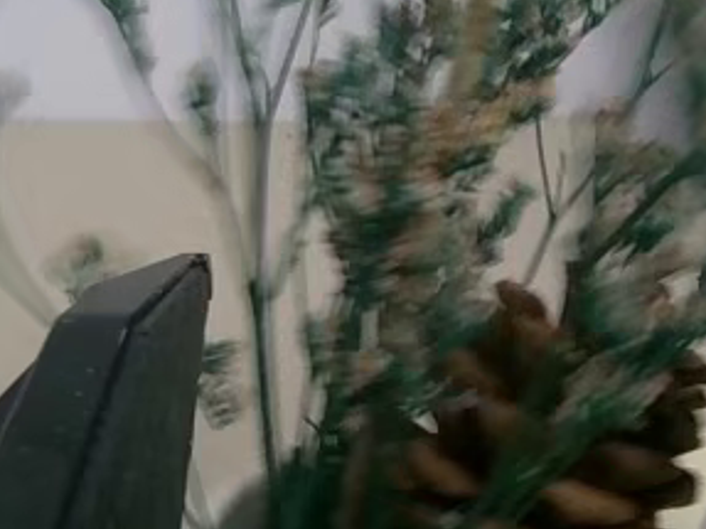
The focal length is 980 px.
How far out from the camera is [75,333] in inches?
3.13

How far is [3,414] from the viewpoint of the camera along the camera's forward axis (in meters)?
0.072

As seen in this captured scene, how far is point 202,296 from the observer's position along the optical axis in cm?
9.9

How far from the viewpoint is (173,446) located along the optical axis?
88 millimetres

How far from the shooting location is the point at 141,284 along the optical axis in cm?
8.9
